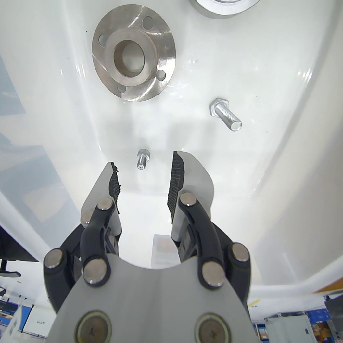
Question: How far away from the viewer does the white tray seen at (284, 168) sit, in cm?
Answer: 16.7 cm

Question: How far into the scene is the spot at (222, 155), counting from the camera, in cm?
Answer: 15.7 cm

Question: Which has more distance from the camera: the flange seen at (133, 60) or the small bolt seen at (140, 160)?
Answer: the small bolt

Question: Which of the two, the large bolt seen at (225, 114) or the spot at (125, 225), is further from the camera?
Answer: the spot at (125, 225)

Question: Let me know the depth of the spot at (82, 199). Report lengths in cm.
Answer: 20.1 cm

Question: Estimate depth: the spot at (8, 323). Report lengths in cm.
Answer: 315.3 cm

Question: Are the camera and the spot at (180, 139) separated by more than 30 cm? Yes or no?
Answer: no

